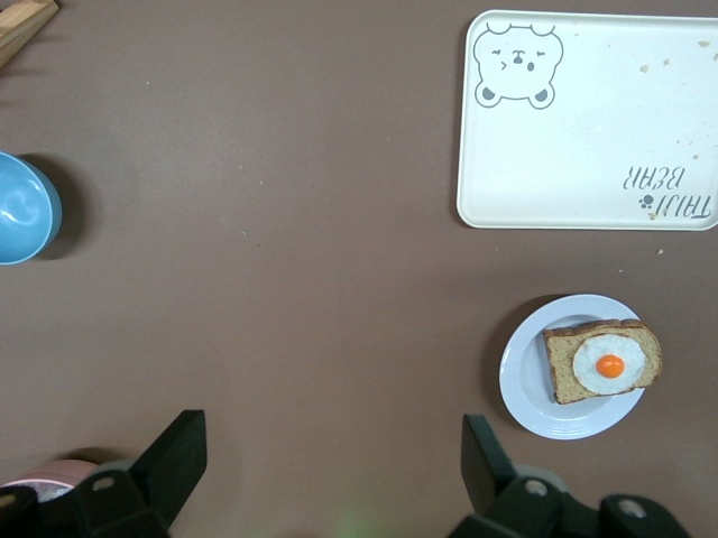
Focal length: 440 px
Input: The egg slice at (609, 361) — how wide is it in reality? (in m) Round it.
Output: Close to 0.10 meters.
